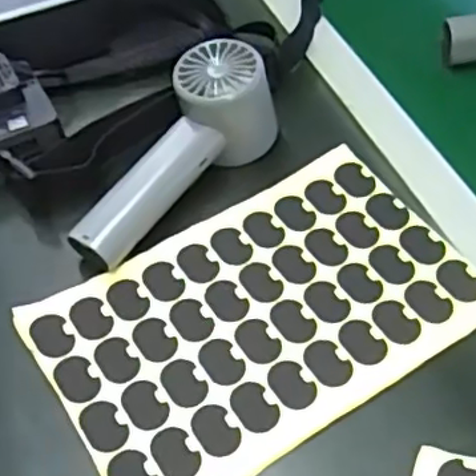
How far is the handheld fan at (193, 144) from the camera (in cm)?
44.8
